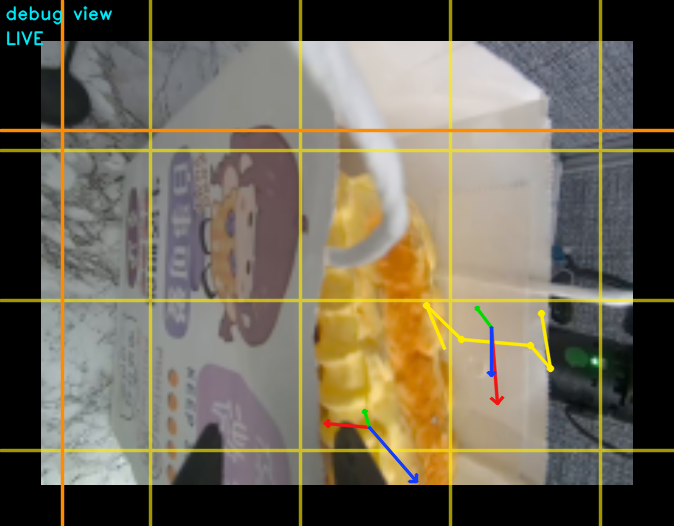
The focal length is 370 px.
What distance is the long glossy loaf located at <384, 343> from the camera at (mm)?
152
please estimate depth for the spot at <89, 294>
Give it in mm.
269
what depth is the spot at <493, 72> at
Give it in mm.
147
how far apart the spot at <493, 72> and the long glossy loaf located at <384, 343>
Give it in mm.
105
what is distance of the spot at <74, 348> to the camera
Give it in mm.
264
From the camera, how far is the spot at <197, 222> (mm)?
143
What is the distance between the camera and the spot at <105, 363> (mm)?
280
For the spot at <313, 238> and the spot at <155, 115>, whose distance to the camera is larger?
spot at <155, 115>
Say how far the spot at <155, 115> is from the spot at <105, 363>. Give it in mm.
203
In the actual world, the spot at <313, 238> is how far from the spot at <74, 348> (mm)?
280
